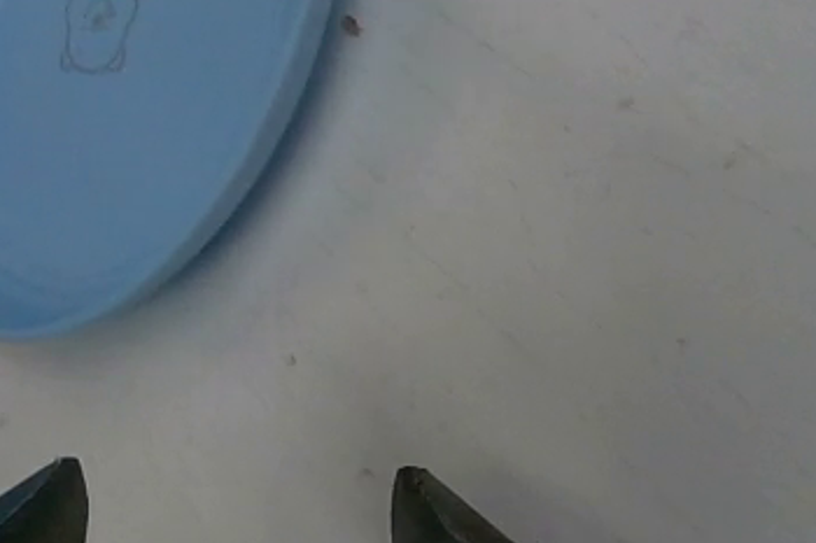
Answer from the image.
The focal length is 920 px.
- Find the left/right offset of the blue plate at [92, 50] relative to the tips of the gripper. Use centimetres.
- 4.9 centimetres to the left
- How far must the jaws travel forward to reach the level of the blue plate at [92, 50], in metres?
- ~0.164 metres
